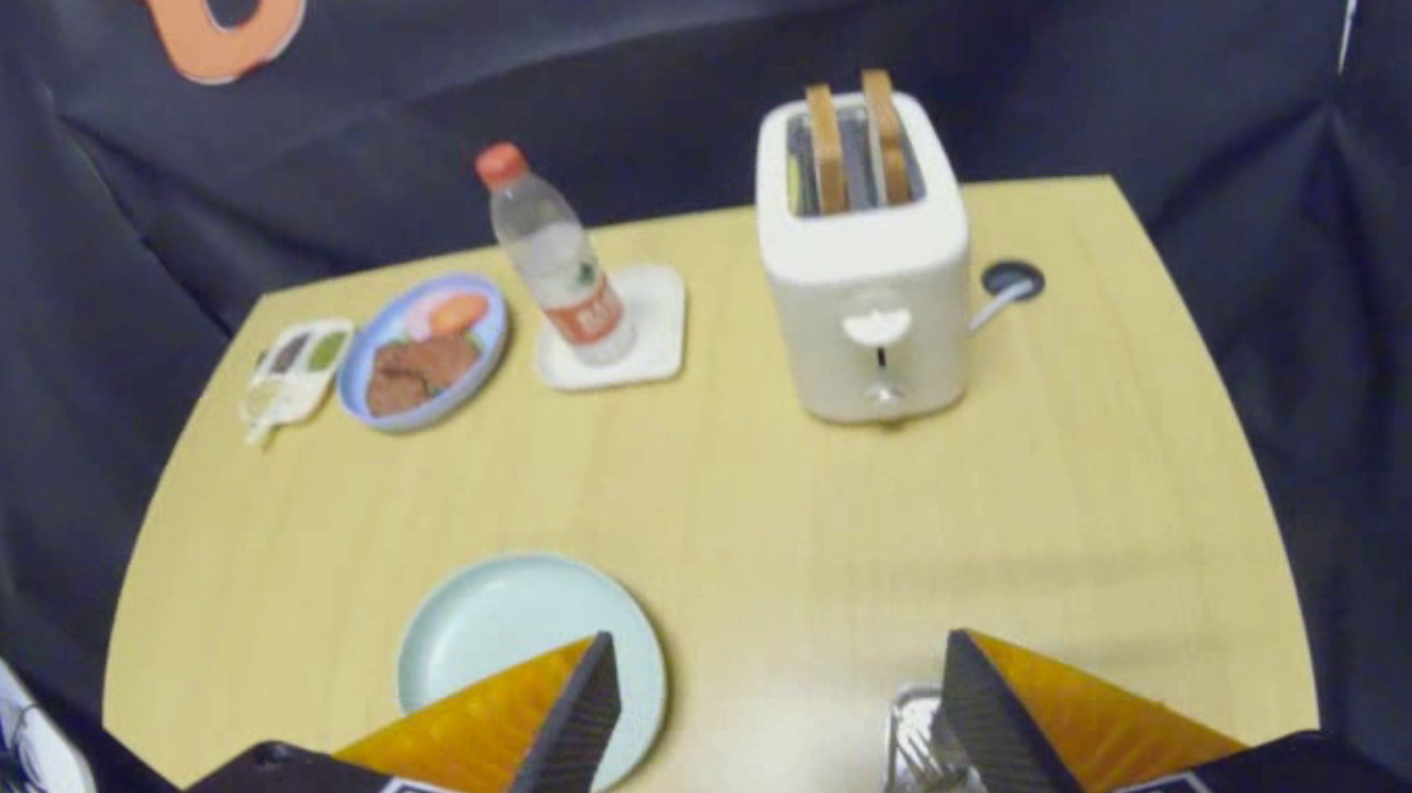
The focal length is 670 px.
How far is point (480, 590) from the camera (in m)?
0.409
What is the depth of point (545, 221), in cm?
43.9
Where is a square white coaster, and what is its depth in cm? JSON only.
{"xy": [644, 333], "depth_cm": 57.1}
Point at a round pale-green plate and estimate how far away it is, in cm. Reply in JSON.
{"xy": [516, 619], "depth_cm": 39.6}
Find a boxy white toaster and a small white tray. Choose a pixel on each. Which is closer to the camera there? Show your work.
Boxy white toaster: at (866, 277), depth ≈ 35.5 cm
Small white tray: at (295, 374), depth ≈ 59.8 cm
Depths: 35.5 < 59.8
Closer: boxy white toaster
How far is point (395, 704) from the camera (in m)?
0.356
